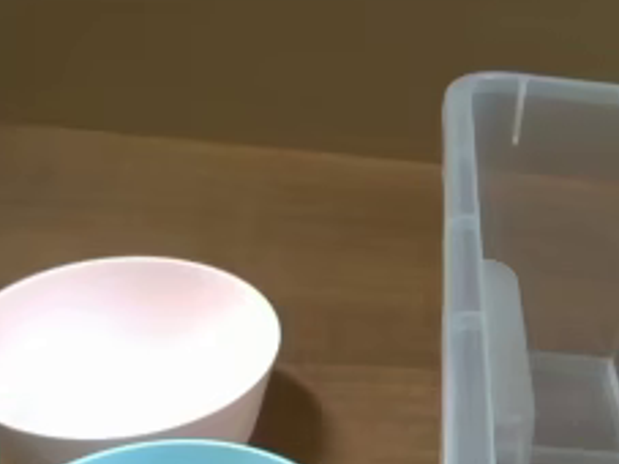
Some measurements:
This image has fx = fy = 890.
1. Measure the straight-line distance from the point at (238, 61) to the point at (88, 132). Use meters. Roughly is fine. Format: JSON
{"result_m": 0.12}
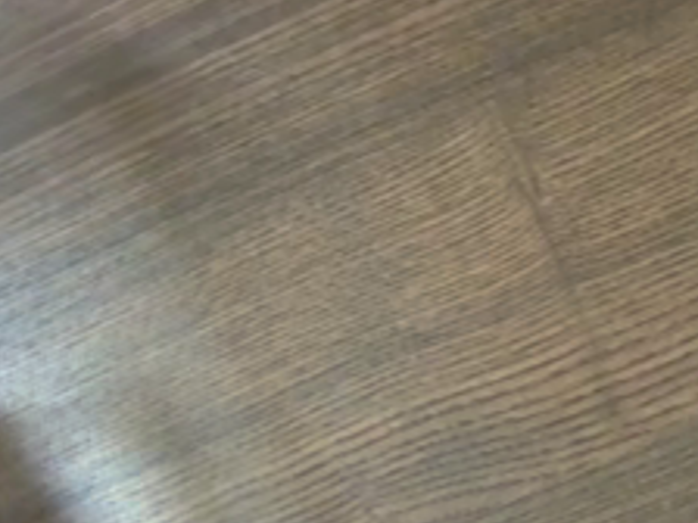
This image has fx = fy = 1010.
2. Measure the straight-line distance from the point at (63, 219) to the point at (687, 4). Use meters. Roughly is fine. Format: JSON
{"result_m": 0.19}
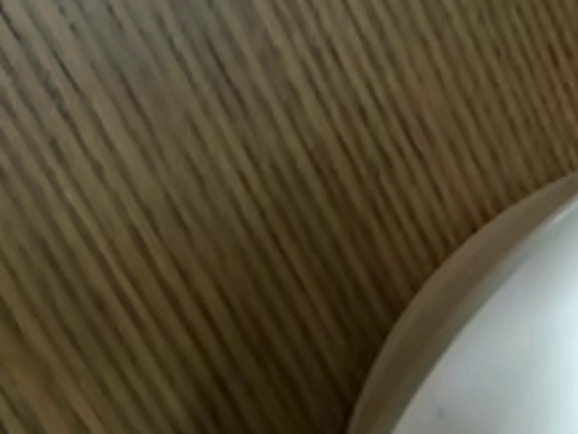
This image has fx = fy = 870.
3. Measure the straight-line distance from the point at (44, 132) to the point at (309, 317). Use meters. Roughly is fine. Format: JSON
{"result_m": 0.04}
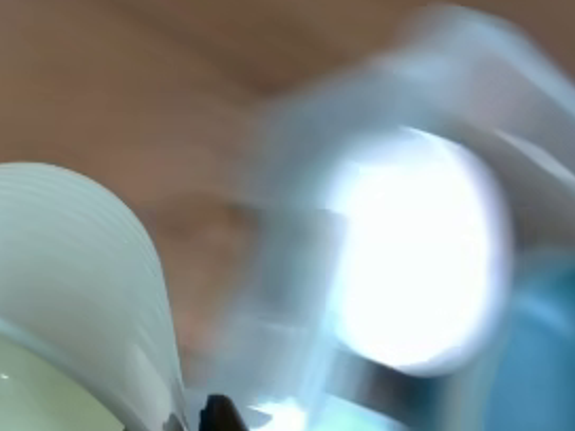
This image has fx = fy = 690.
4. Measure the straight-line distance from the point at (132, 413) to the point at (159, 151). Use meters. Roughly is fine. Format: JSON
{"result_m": 0.28}
